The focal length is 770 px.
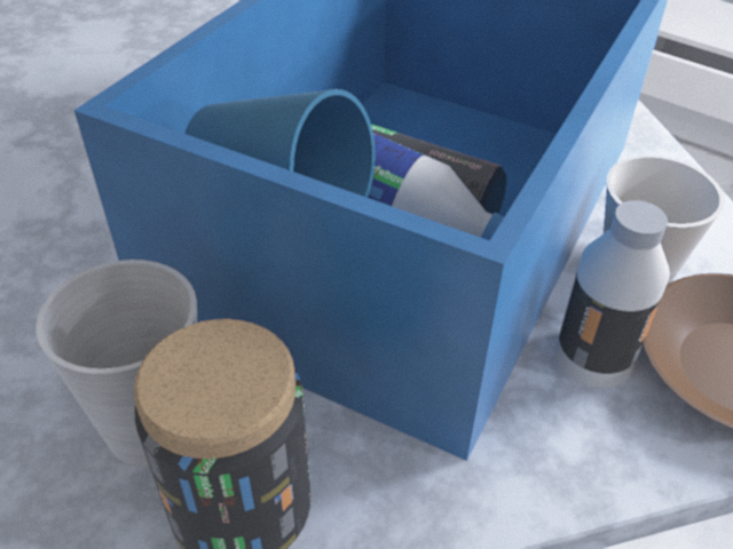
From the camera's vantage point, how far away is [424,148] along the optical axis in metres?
0.594

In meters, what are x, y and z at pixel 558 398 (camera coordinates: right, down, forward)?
(0.128, 0.083, 0.510)

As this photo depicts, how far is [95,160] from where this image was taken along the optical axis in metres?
0.463

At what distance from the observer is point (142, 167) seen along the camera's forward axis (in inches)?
17.52

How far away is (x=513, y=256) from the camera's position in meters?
0.373

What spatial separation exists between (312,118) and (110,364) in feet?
0.645

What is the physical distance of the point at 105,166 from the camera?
18.18 inches

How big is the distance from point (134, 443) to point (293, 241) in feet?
0.493

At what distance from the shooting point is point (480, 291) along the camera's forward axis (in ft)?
1.231

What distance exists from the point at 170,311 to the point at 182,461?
130 mm

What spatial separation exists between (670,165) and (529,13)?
0.626 ft

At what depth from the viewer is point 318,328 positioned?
18.19 inches

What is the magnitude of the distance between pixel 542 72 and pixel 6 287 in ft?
1.576

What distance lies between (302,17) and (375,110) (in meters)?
0.163

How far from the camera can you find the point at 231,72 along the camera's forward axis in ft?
1.787

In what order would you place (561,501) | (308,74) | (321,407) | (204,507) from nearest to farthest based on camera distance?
(204,507)
(561,501)
(321,407)
(308,74)

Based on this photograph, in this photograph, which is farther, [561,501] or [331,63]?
[331,63]

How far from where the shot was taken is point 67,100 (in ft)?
2.491

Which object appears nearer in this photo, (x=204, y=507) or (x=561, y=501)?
(x=204, y=507)

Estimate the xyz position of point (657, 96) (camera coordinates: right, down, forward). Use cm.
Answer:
(64.1, -39.2, 166.8)

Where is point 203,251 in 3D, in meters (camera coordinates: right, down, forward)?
(-0.098, -0.014, 0.469)

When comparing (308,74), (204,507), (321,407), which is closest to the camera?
(204,507)
